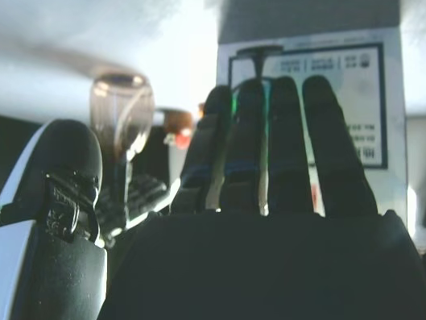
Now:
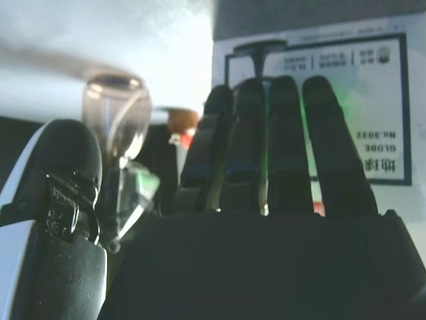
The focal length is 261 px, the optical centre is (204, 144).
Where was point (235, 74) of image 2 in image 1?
[237, 75]
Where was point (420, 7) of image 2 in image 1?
[394, 22]
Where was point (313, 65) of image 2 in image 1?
[306, 68]
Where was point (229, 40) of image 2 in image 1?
[233, 44]
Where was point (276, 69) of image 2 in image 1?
[274, 71]
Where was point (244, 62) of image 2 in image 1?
[245, 64]
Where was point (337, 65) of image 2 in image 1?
[326, 68]
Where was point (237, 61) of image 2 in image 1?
[239, 63]
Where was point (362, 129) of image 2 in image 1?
[347, 122]
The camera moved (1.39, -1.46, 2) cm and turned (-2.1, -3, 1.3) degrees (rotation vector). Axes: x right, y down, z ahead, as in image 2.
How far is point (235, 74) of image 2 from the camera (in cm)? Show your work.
Match in image 1: (237, 75)
Lens distortion: small
Without the rotation = (237, 75) rotated by (2.1, 3, -1.3) degrees = (250, 63)
Shift in x = 250 − 235 = 15 px
Pixels from centre = 250 − 204 = 46 px
Depth = (focal length × move right − pixels from centre × move ahead) ÷ shift = (261 × 1.39 − 46 × 2) ÷ 15 = (362.79 − 92) ÷ 15 = 270.79 ÷ 15 = 18.1 cm
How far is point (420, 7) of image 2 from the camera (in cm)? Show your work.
Match in image 1: (394, 22)
Lens distortion: too large to triangulate
Depth ≈ 14.2 cm
